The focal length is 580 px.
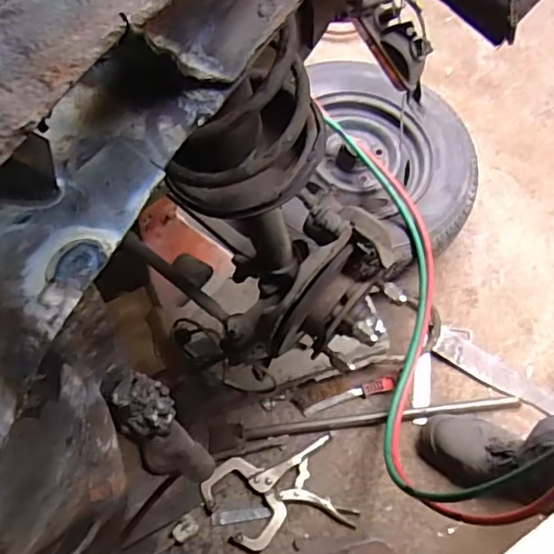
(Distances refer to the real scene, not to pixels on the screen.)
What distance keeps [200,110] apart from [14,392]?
4.39 inches

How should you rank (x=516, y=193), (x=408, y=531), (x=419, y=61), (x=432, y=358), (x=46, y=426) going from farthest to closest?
1. (x=516, y=193)
2. (x=432, y=358)
3. (x=408, y=531)
4. (x=419, y=61)
5. (x=46, y=426)

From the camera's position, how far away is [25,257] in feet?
0.628

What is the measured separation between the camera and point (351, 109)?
136.6cm

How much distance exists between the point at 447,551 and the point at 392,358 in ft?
1.216

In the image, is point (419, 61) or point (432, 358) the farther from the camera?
point (432, 358)

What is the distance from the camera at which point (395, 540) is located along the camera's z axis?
1.076 m

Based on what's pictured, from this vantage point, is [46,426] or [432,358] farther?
[432,358]

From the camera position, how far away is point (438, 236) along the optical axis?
120.4 centimetres

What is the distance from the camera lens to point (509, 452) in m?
1.035

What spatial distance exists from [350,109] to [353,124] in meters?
0.052

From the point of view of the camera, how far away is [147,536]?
1028mm

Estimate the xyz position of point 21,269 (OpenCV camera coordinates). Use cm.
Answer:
(-8.4, -0.3, 19.0)

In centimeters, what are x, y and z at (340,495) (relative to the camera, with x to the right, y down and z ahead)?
(12.0, 41.3, 109.1)

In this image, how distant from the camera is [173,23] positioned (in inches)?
6.66

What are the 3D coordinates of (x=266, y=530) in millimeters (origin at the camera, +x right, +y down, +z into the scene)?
(-19, 464, 1057)

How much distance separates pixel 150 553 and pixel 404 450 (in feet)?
1.700

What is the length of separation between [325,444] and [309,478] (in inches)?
2.84

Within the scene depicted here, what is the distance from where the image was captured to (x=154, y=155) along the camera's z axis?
0.639ft

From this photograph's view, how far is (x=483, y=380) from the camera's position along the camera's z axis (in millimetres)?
1209

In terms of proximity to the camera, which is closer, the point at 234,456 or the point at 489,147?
the point at 234,456

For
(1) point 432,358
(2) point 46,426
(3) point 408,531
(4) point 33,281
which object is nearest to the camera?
(4) point 33,281

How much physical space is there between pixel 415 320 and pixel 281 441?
15.01 inches
